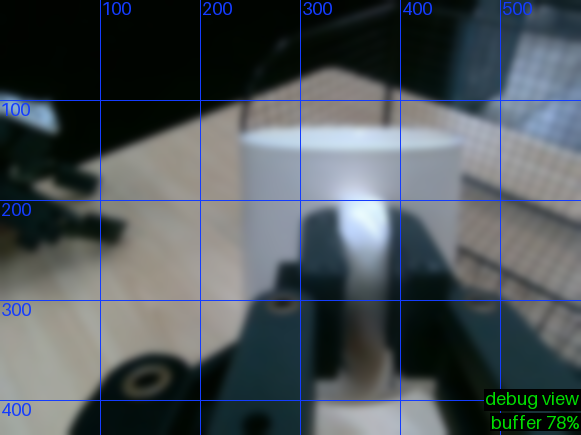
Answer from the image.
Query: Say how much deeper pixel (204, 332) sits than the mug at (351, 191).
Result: The front-to-back separation from the mug at (351, 191) back to pixel (204, 332) is 0.210 m.
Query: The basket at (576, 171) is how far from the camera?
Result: The estimated depth of the basket at (576, 171) from the camera is 0.417 m.
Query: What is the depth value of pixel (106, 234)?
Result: The estimated depth of pixel (106, 234) from the camera is 0.369 m.
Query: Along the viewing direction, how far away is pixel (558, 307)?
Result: In camera coordinates, pixel (558, 307) has a depth of 0.291 m.
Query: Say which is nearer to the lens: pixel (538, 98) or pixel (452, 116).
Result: Checking pixel (538, 98) against pixel (452, 116), the one with less depth is pixel (452, 116).
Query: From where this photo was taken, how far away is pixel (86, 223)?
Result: The photo places pixel (86, 223) at a depth of 0.354 m.
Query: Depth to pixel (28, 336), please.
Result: Along the camera's viewing axis, pixel (28, 336) is 0.319 m out.
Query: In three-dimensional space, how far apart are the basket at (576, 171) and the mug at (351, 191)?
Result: A string stretched from the basket at (576, 171) to the mug at (351, 191) would measure 0.448 m.
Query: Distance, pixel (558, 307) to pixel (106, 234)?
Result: Pixel (558, 307) and pixel (106, 234) are 0.387 m apart.
